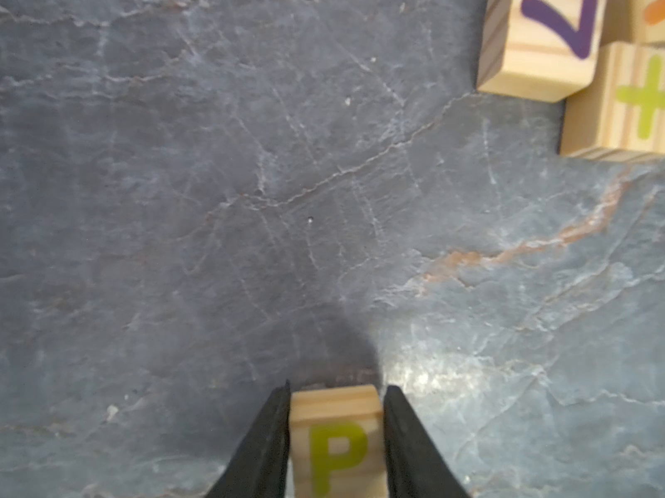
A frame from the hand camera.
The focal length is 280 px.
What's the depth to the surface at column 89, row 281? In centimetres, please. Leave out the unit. 9.1
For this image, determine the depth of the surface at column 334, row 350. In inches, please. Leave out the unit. 4.0
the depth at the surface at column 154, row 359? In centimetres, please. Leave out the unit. 9.5
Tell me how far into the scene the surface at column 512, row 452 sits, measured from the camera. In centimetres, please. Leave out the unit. 11.2
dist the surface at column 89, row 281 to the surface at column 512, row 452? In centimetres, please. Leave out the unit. 16.6
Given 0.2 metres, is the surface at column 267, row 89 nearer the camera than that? yes
